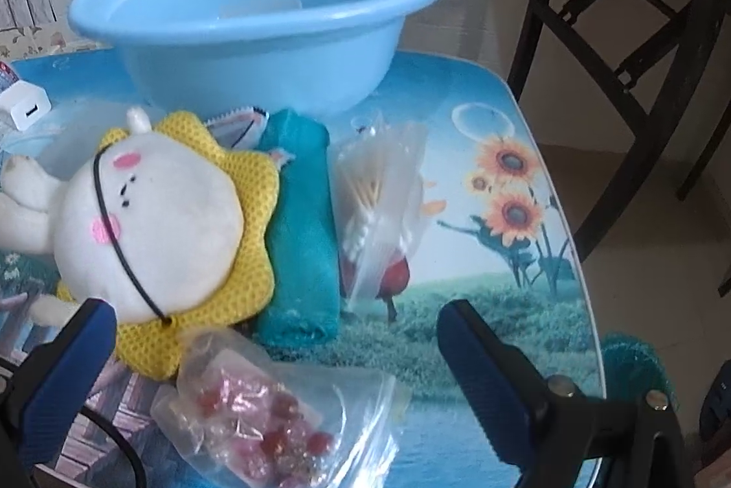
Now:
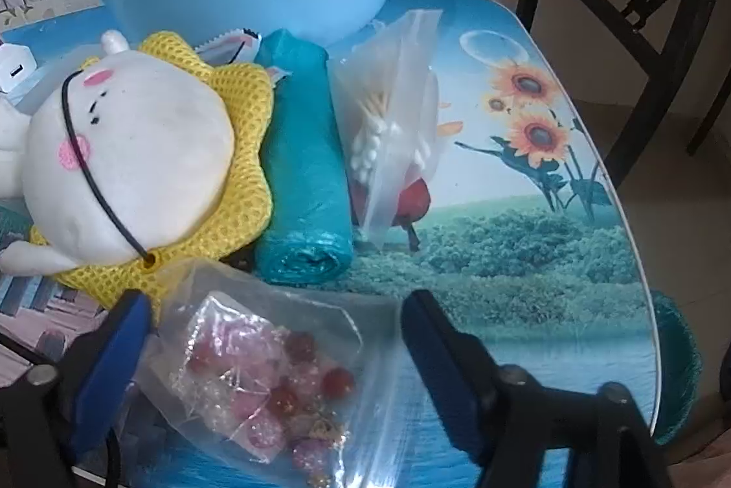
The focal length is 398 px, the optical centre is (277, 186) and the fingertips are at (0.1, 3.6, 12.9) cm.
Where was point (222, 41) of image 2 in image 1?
[233, 117]
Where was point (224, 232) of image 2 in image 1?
[233, 305]
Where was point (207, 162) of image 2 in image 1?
[220, 247]
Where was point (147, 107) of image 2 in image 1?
[171, 196]
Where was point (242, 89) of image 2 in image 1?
[252, 177]
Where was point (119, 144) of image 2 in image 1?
[146, 227]
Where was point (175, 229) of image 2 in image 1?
[191, 299]
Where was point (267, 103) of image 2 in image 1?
[274, 192]
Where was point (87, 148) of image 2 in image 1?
[118, 227]
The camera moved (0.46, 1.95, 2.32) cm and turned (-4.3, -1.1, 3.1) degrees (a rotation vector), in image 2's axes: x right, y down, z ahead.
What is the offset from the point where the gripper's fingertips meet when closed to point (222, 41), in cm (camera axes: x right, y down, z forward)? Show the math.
Same point in image 1: (233, 117)
Lens distortion: too large to triangulate
Depth ≈ 18.4 cm
Right of the camera ≈ -2.7 cm
Down from the camera ≈ -7.1 cm
Offset = (right, down, depth) - fingertips = (-2.7, -7.1, 18.4) - (0.1, 3.6, 12.9) = (-2.8, -10.7, 5.5) cm
Is that point where the fingertips would close? no
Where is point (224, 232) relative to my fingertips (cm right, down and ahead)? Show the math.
Same point in image 1: (233, 305)
Lens distortion: too large to triangulate
Depth ≈ 11.7 cm
Right of the camera = (x - centre x) × depth / focal length = (224 - 277) × 11.7 / 398 = -1.6 cm
Down from the camera = (y - centre y) × depth / focal length = (232 - 186) × 11.7 / 398 = 1.4 cm
Offset = (right, down, depth) - fingertips = (-1.6, 1.4, 11.7) - (0.1, 3.6, 12.9) = (-1.7, -2.2, -1.2) cm
Is that point where the fingertips would close? no
